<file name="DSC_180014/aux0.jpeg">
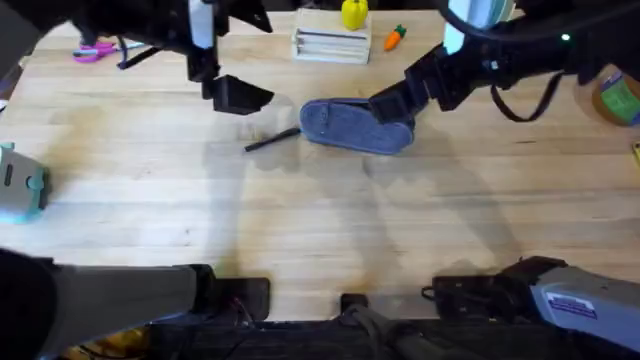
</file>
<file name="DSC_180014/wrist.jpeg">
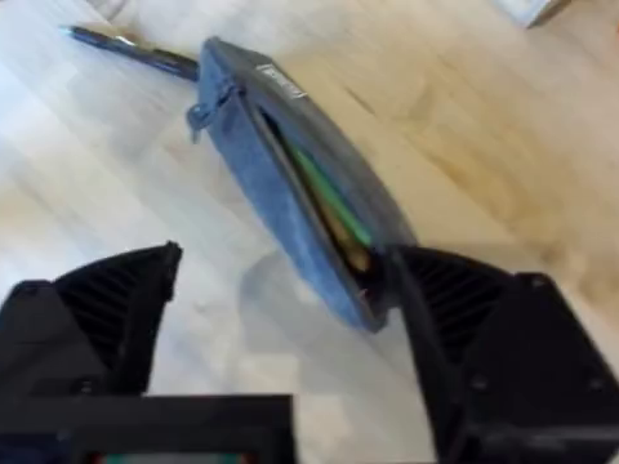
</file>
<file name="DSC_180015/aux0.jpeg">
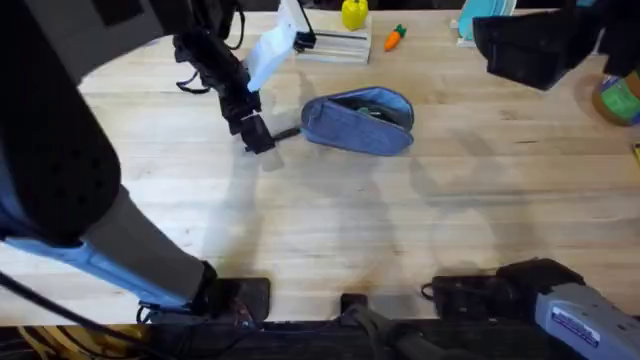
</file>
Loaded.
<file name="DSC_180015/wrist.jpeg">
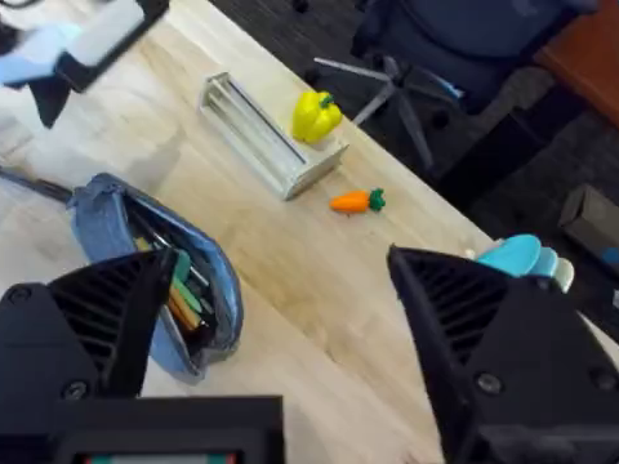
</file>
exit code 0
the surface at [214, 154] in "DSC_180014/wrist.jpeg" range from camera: 15.5 in
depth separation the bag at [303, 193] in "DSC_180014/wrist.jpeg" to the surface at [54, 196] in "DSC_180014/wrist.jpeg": 4.2 in
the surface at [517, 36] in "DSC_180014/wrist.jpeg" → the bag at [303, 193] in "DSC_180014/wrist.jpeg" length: 9.0 in
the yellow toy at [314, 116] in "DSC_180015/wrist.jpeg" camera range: 22.6 in
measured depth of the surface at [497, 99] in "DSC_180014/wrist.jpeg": 14.9 in
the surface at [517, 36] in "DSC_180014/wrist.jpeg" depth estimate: 15.0 in
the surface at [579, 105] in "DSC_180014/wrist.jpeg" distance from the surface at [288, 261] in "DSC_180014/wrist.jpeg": 10.0 in
